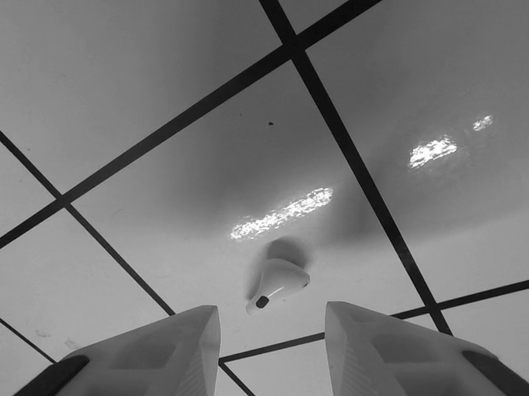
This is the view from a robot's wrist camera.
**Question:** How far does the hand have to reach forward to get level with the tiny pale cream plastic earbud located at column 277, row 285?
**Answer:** Around 1.8 cm to go.

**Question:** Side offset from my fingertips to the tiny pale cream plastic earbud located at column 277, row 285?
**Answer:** Just about 0.2 cm to the right.

